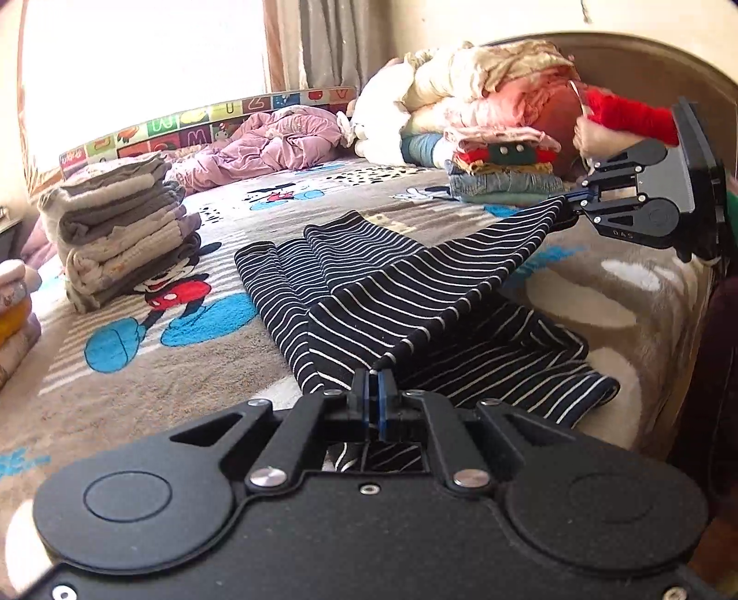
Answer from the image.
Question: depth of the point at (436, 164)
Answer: 39.4 inches or so.

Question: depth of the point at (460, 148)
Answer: 23.7 inches or so.

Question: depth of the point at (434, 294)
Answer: 10.0 inches or so.

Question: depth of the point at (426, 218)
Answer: 21.6 inches or so.

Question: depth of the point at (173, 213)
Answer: 19.0 inches or so.

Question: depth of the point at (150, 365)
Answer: 10.1 inches or so.

